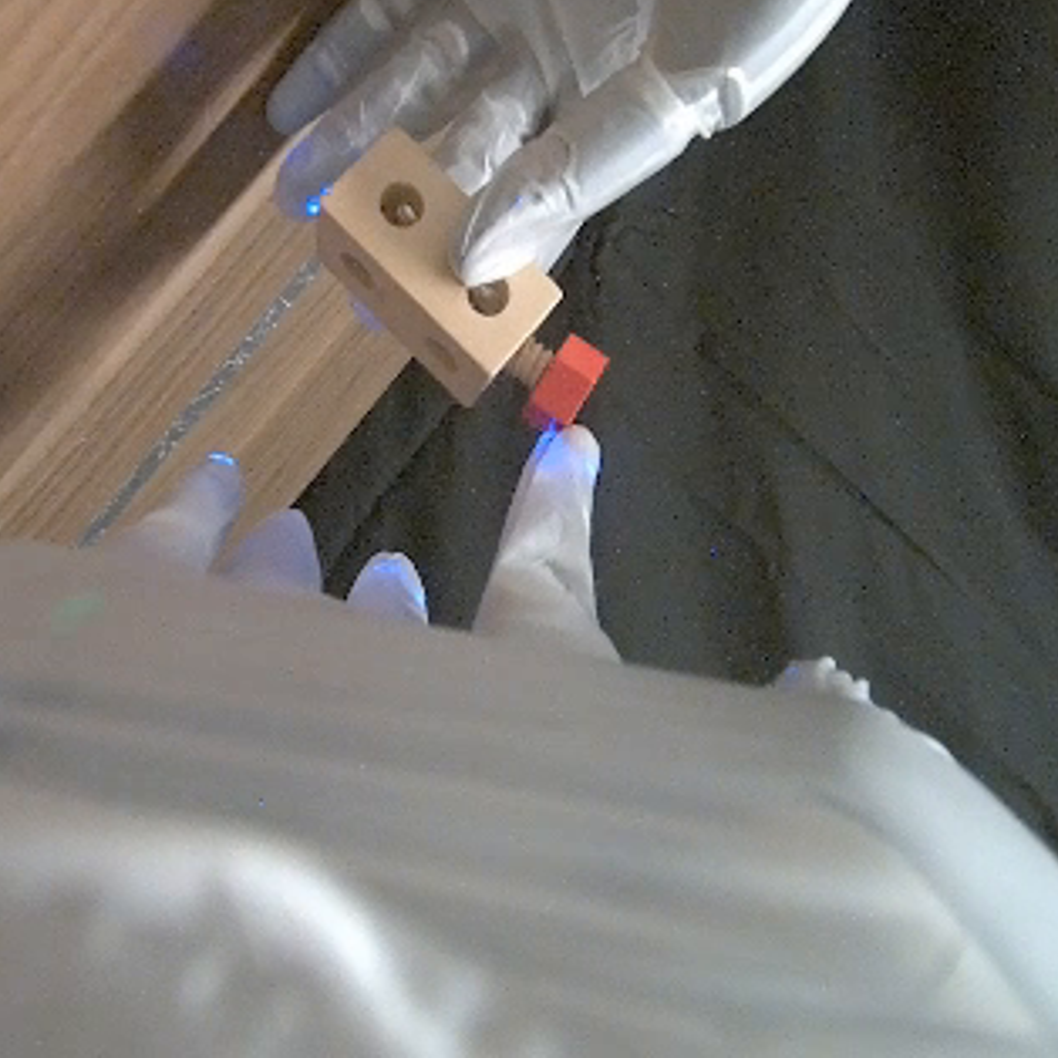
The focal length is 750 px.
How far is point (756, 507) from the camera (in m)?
0.623
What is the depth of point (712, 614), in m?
0.609
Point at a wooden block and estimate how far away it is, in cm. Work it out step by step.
Pixel: (395, 203)
Edge pixels: (342, 176), (514, 352)
Span in the image = √((514 - 342)² + (352 - 176)²) = 246 px
True span ≈ 6.3 cm
Depth = focal length · true span / span in the image = 750 · 6.3 / 246 = 19.2 cm
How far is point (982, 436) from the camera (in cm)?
63.3
